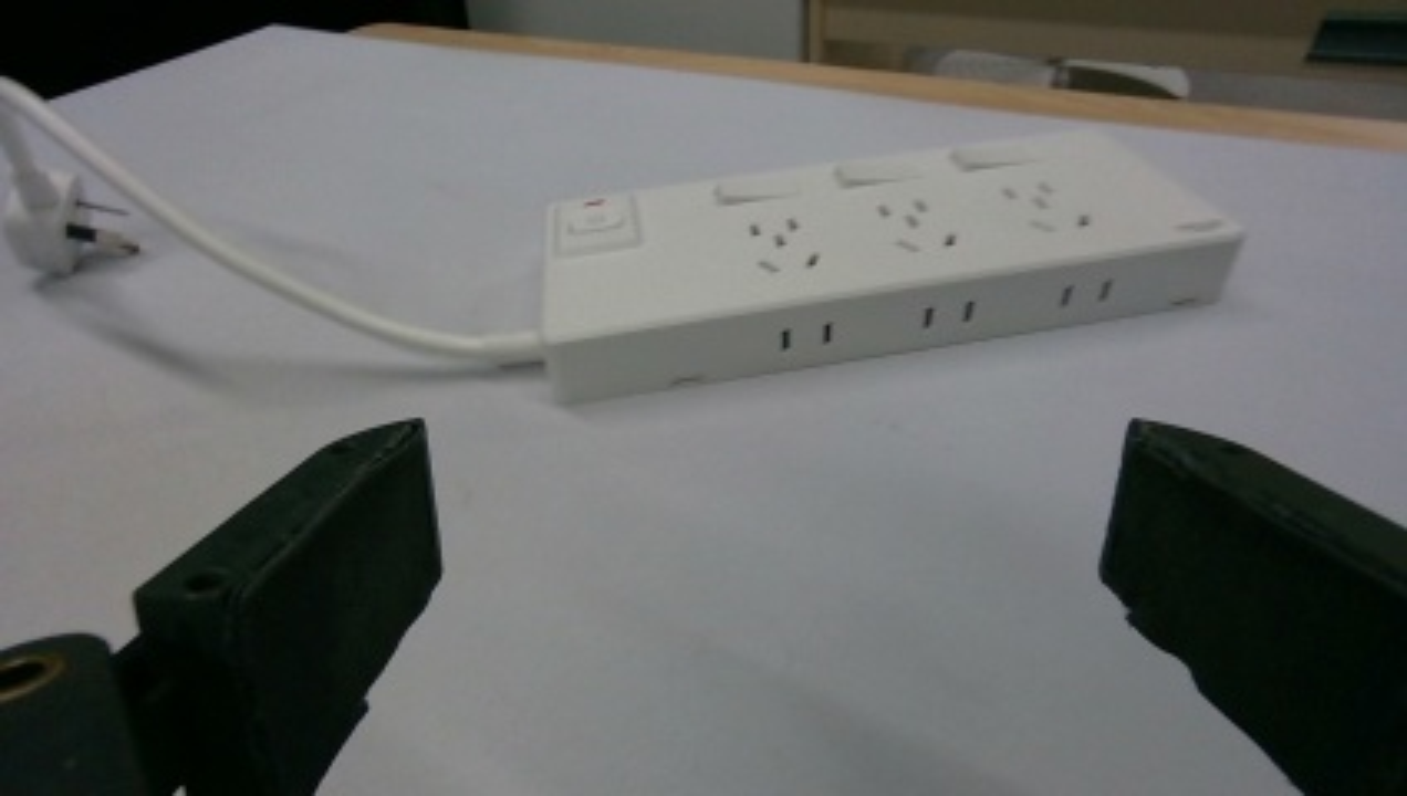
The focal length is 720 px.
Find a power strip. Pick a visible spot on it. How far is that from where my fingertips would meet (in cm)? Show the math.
Where the fingertips would meet: at (759, 439), depth: about 11.2 cm
Power strip: at (881, 253), depth: about 22.0 cm
Ahead = object depth - fingertip depth = 22.0 - 11.2 = 10.8 cm
Right of the fingertips: about 4.6 cm
Down from the fingertips: about -5.0 cm
Straight-line distance = sqrt(ahead^2 + right^2 + down^2) = sqrt(10.8^2 + 4.6^2 + (-5.0)^2) = 12.8 cm
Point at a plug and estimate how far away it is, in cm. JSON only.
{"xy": [44, 233], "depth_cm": 28.4}
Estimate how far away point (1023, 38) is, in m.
1.277
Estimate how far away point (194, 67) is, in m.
0.535
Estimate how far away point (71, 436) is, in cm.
22.4
